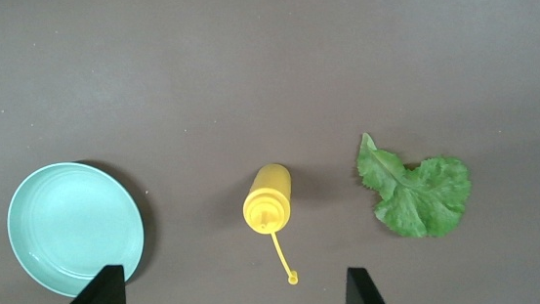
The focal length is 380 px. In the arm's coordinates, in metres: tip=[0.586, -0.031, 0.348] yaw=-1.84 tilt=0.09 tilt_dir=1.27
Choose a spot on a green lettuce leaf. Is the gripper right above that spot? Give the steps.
Green lettuce leaf: at (423, 199)
Going straight down, the gripper lands at: (278, 153)
Offset right in the picture: about 0.190 m
Offset up in the picture: about -0.062 m
Picture right, in the arm's axes = (cos(yaw), sin(yaw)) = (cos(-1.84), sin(-1.84)) = (-0.266, -0.964)
Picture up, in the arm's axes = (-sin(yaw), cos(yaw)) = (0.964, -0.266)
Move = offset right * picture right + offset up * picture up = 0.190 * (-0.266, -0.964) + (-0.062) * (0.964, -0.266) = (-0.110, -0.167) m
Target = tip + move = (0.586, -0.031) + (-0.110, -0.167) = (0.476, -0.198) m
Distance to move = sqrt((-0.110)^2 + (-0.167)^2) = 0.200 m
Lined up (within 0.02 m)? 0.200 >= 0.02, so no
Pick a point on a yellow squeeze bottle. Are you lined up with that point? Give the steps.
Yellow squeeze bottle: at (267, 204)
Going straight down, the gripper lands at: (278, 153)
Offset right in the picture: about -0.004 m
Offset up in the picture: about -0.027 m
Picture right, in the arm's axes = (cos(yaw), sin(yaw)) = (cos(-1.84), sin(-1.84)) = (-0.266, -0.964)
Picture up, in the arm's axes = (-sin(yaw), cos(yaw)) = (0.964, -0.266)
Move = offset right * picture right + offset up * picture up = -0.004 * (-0.266, -0.964) + (-0.027) * (0.964, -0.266) = (-0.025, 0.011) m
Target = tip + move = (0.586, -0.031) + (-0.025, 0.011) = (0.561, -0.020) m
Distance to move = sqrt((-0.025)^2 + 0.011^2) = 0.027 m
Lined up (within 0.02 m)? 0.027 >= 0.02, so no
